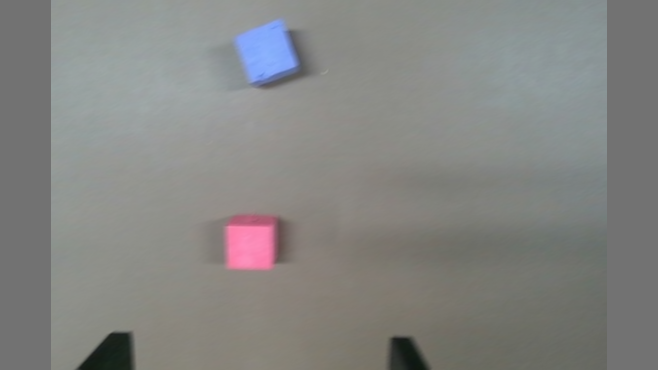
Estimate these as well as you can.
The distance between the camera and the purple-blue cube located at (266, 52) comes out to 51.9cm.
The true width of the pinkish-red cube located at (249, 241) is 6.5cm.
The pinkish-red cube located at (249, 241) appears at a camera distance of 56.2cm.
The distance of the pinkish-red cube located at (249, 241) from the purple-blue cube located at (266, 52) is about 23.6cm.
